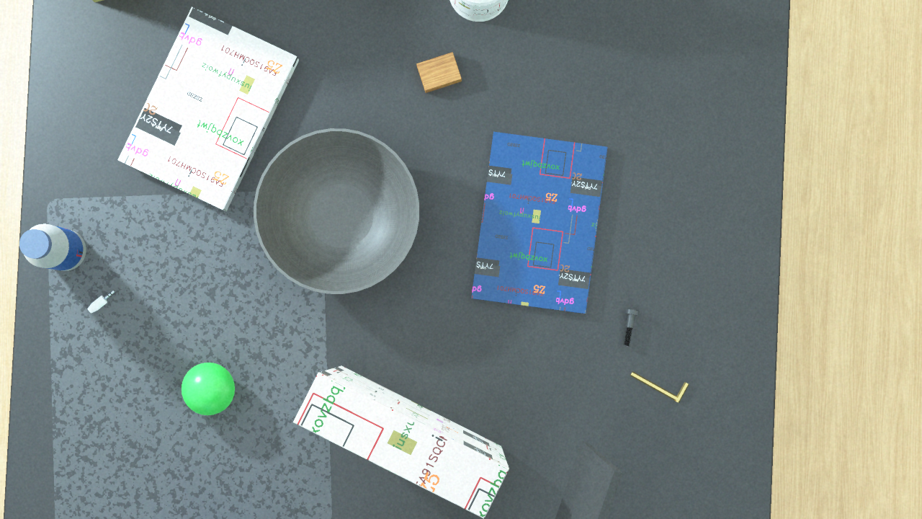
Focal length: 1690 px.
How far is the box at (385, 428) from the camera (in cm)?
154.8
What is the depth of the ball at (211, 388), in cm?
178.6
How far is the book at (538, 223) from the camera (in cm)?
185.1
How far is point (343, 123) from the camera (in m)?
1.865
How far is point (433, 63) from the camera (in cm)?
184.8
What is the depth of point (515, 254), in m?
1.847
